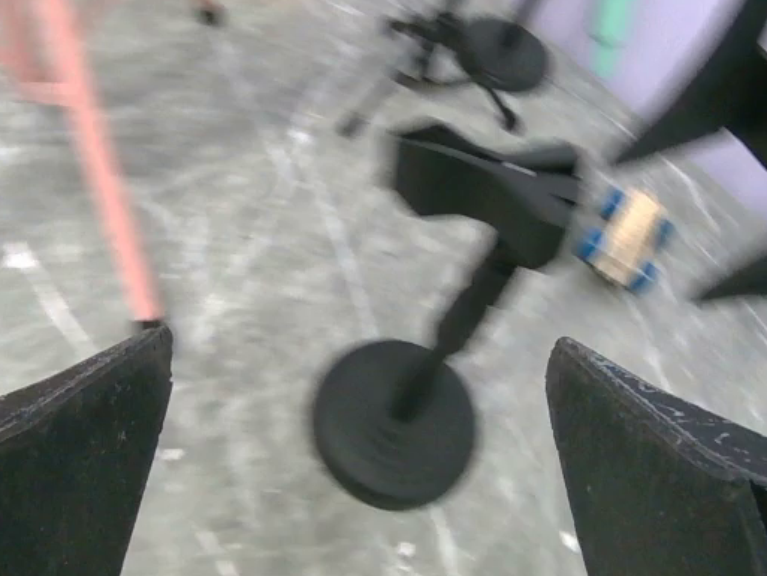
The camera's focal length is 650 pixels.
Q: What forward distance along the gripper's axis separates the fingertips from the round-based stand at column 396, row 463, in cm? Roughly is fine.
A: 7cm.
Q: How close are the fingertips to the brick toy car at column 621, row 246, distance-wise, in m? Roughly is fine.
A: 0.43m.
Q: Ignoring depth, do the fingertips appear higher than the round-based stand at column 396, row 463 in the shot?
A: Yes.
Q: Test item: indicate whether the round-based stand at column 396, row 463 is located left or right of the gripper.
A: Right.
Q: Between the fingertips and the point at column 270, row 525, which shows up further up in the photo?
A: The fingertips.
